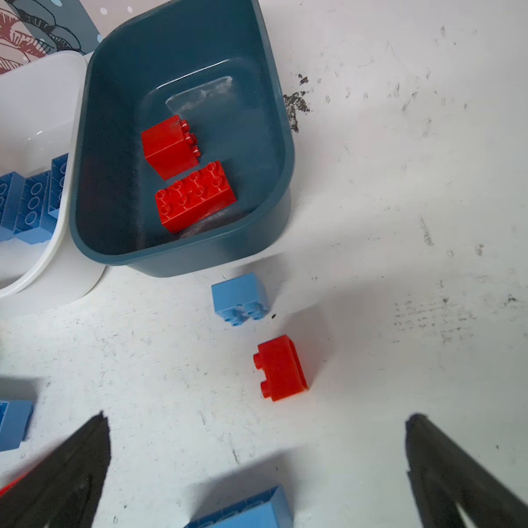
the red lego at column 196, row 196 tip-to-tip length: 62mm
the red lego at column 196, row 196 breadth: 36mm
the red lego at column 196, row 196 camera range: 242mm
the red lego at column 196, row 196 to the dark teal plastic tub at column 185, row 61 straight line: 168mm
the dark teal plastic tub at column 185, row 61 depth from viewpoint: 314mm
